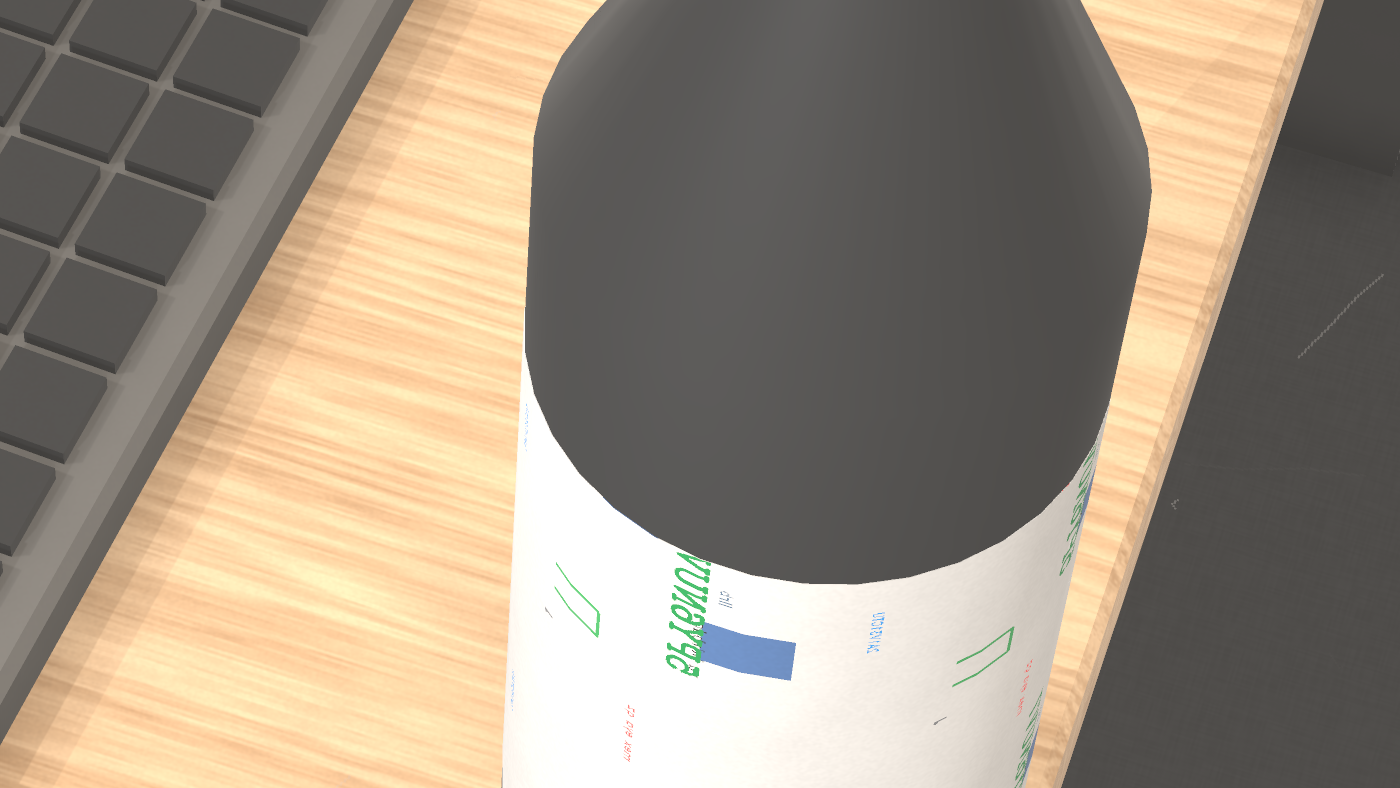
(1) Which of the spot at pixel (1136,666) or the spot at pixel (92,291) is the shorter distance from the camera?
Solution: The spot at pixel (92,291)
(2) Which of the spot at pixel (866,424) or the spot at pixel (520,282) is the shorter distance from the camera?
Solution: The spot at pixel (866,424)
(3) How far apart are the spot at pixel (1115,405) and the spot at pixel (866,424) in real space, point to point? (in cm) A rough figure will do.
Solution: Approx. 24 cm
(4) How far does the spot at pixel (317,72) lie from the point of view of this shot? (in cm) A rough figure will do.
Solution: Approx. 83 cm
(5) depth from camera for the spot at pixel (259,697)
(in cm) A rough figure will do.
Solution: Approx. 77 cm
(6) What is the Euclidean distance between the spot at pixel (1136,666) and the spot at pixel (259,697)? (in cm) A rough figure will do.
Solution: Approx. 84 cm
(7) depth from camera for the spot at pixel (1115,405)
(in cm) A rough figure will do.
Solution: Approx. 81 cm
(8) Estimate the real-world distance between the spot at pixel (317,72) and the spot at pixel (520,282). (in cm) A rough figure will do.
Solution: Approx. 5 cm
